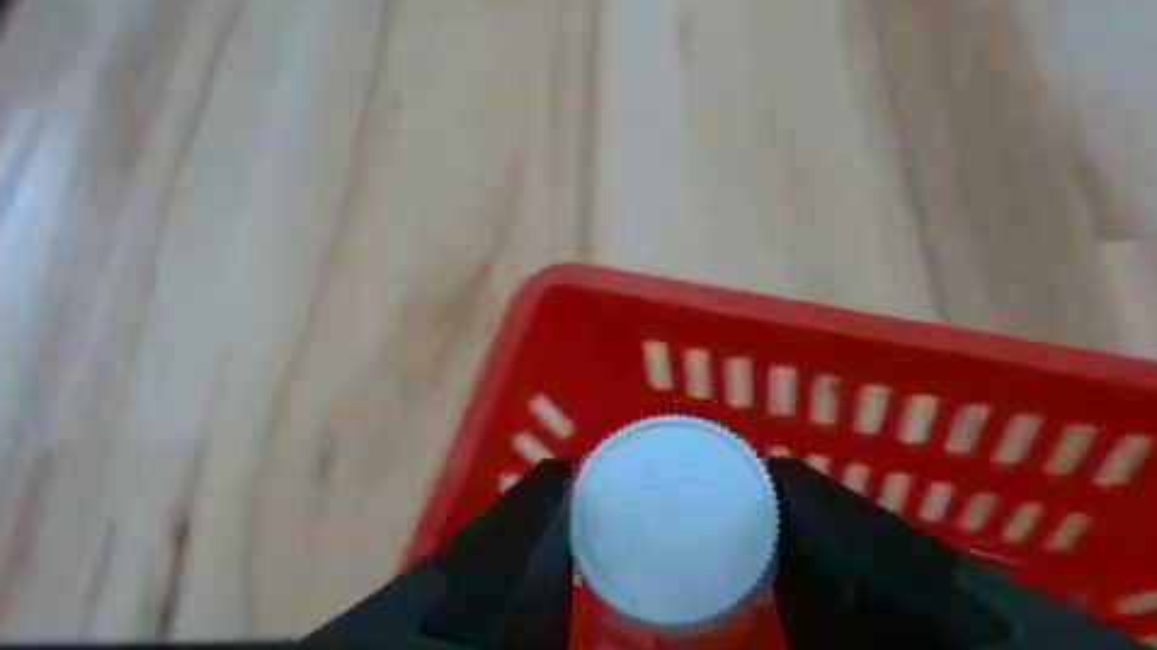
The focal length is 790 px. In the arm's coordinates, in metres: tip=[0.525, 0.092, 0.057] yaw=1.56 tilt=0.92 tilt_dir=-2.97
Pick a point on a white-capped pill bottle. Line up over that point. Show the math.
White-capped pill bottle: pixel (673, 517)
Going straight down, the gripper lands at: (680, 498)
Error right in the picture ≈ 0.000 m
Error up in the picture ≈ -0.007 m
Picture right, in the arm's axes = (cos(yaw), sin(yaw)) = (cos(1.56), sin(1.56)) = (0.011, 1.000)
Picture up, in the arm's axes = (-sin(yaw), cos(yaw)) = (-1.000, 0.011)
Move = error right * picture right + error up * picture up = 0.000 * (0.011, 1.000) + (-0.007) * (-1.000, 0.011) = (0.007, 0.000) m
Target = tip + move = (0.525, 0.092) + (0.007, 0.000) = (0.532, 0.092) m
Length of the move = sqrt(0.007^2 + 0.000^2) = 0.007 m
Lined up already (within 0.02 m)? 0.007 < 0.02, so yes
